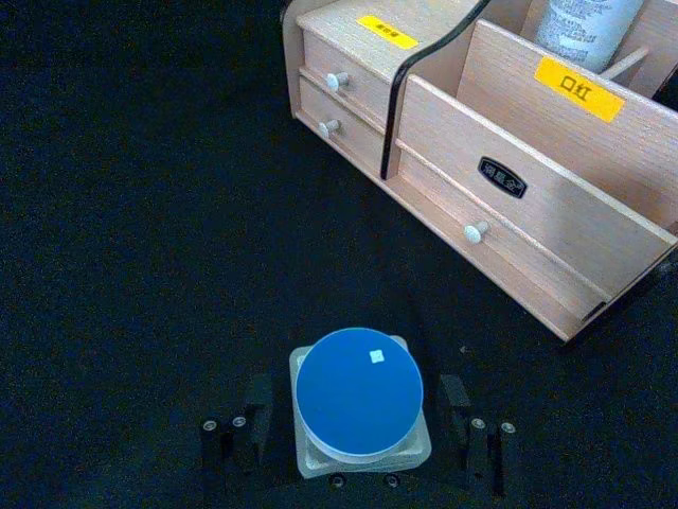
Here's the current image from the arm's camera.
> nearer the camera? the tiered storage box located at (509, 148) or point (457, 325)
the tiered storage box located at (509, 148)
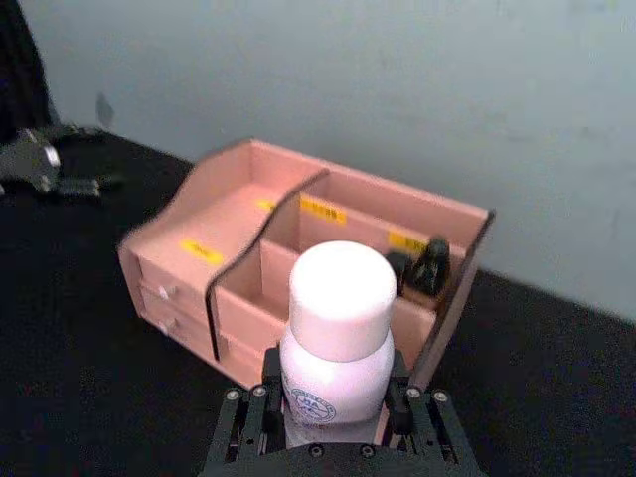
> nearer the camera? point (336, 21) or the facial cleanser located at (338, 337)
the facial cleanser located at (338, 337)
